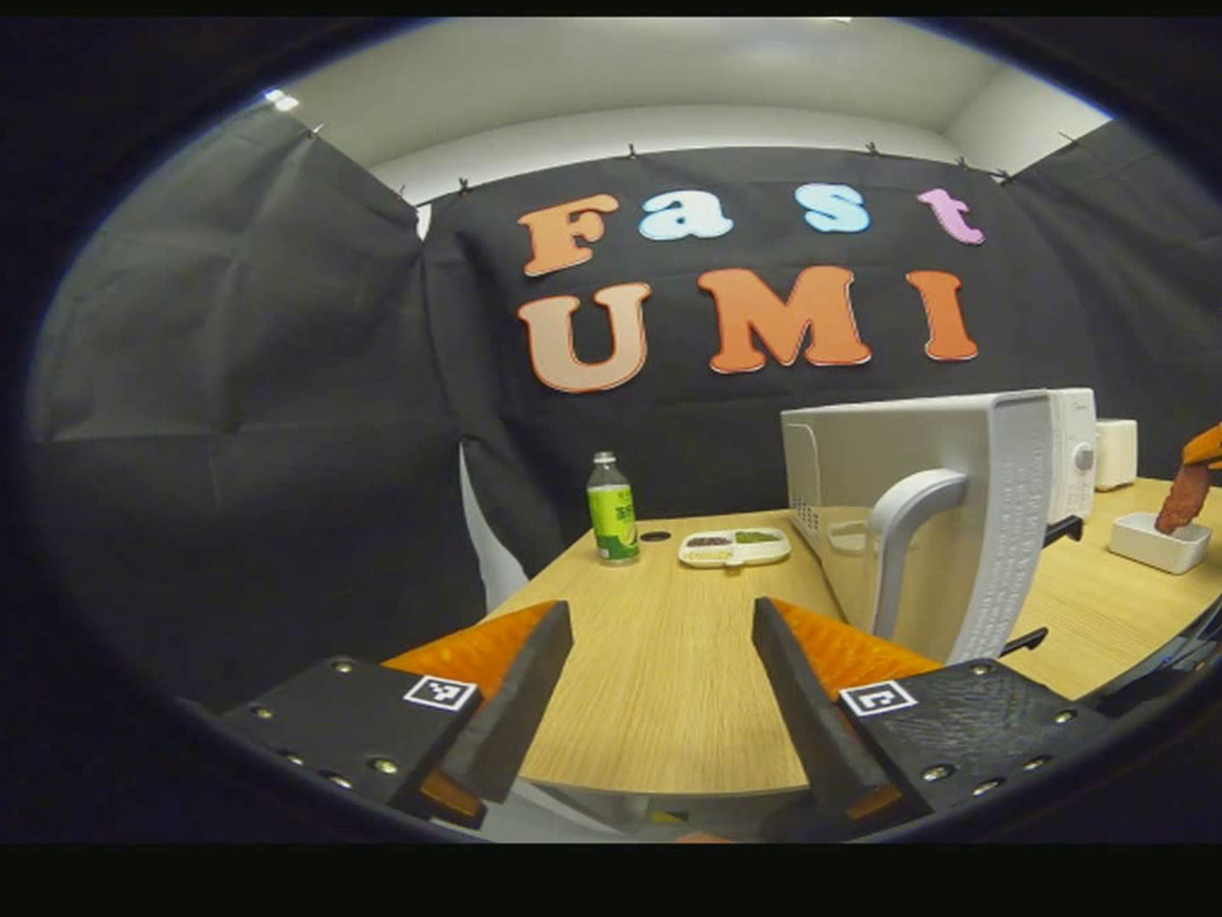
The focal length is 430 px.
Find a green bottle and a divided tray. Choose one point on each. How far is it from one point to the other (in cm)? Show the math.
Green bottle: pixel (611, 509), depth ≈ 55.9 cm
Divided tray: pixel (733, 546), depth ≈ 60.7 cm
Gap in the image plane ≈ 18.8 cm
Depth gap = 60.7 − 55.9 = 4.8 cm
Straight-line distance = √(gap in the image plane² + depth gap²) = √(18.8² + 4.8²) = 19.4 cm
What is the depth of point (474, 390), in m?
0.994
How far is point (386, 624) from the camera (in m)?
0.657
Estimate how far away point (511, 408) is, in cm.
101.0
